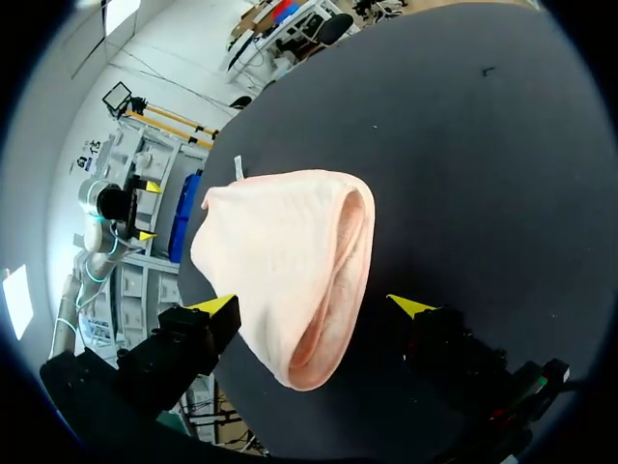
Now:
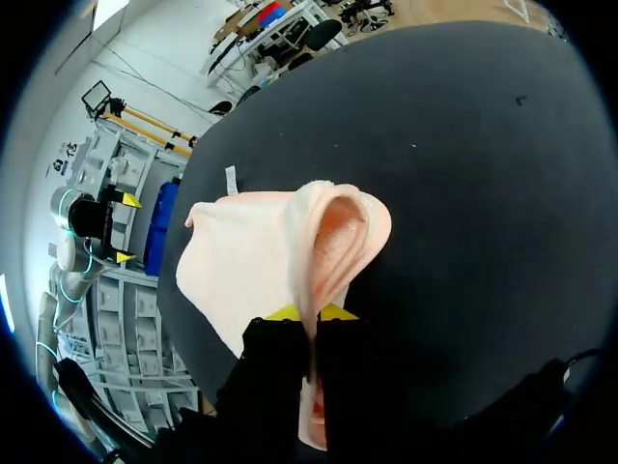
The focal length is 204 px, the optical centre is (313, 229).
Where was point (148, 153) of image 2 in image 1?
[171, 147]
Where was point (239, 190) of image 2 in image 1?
[245, 176]
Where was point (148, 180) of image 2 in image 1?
[172, 172]
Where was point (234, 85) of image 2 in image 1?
[254, 80]
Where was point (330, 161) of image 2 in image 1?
[317, 146]
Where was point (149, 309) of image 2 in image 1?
[171, 295]
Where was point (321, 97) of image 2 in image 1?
[316, 91]
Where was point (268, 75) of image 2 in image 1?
[288, 69]
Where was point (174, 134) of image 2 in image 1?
[197, 129]
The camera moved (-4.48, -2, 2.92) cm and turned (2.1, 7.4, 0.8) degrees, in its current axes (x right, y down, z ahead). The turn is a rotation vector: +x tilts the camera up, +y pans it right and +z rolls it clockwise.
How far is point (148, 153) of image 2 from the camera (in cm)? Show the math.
Same point in image 1: (171, 147)
Lens distortion: too large to triangulate
Estimated depth ≈ 133.3 cm
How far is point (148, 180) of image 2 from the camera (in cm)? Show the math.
Same point in image 1: (172, 172)
Lens distortion: too large to triangulate
Estimated depth ≈ 146.3 cm
